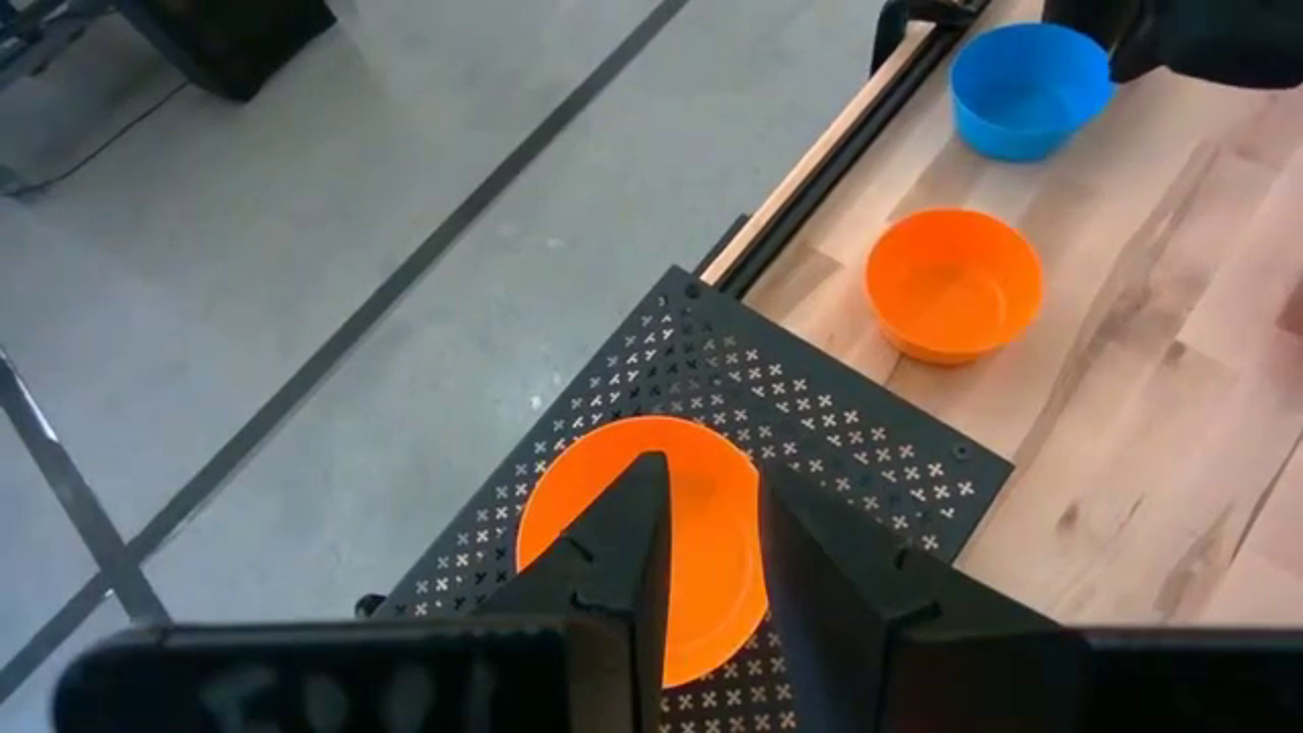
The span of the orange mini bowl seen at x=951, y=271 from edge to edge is 11.6cm.
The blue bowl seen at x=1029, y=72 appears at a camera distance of 56.2cm.
